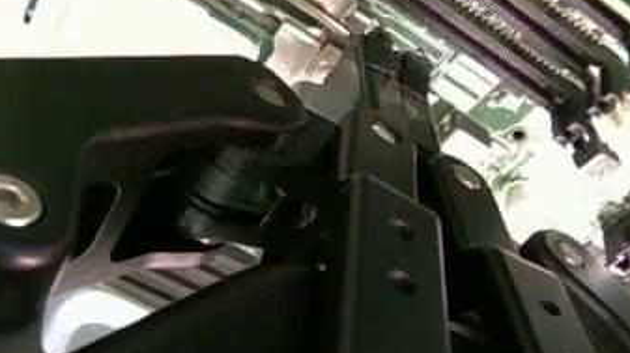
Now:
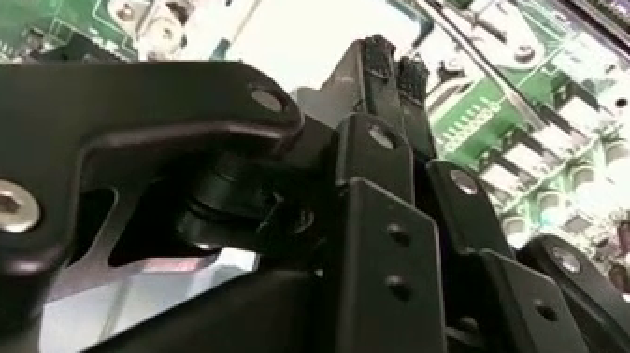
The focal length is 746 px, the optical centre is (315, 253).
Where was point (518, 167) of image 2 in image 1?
hidden
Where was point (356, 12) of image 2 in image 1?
[184, 27]
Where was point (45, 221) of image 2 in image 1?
on the gripper
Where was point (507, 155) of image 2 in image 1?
hidden
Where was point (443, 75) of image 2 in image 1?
hidden
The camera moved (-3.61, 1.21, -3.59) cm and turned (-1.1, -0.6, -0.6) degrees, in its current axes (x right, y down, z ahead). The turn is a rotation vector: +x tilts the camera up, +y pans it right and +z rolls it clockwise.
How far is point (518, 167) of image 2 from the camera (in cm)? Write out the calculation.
In image 1: hidden, so can't triangulate
Depth ≈ 22.0 cm
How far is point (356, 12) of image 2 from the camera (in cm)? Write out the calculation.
In image 1: (184, 27)
Lens distortion: small
Without the rotation = (184, 27) rotated by (1.1, 0.6, 0.6) degrees = (194, 10)
Disparity in x = 194 − 356 = -162 px
Pixels from centre = 194 − 315 = -121 px
Depth = (focal length × move right − pixels from centre × move ahead) ÷ disparity = (746 × (-3.61) − (-121) × (-3.59)) ÷ (-162) = (-2693.06 − 434.39) ÷ (-162) = -3127.45 ÷ (-162) = 19.3 cm
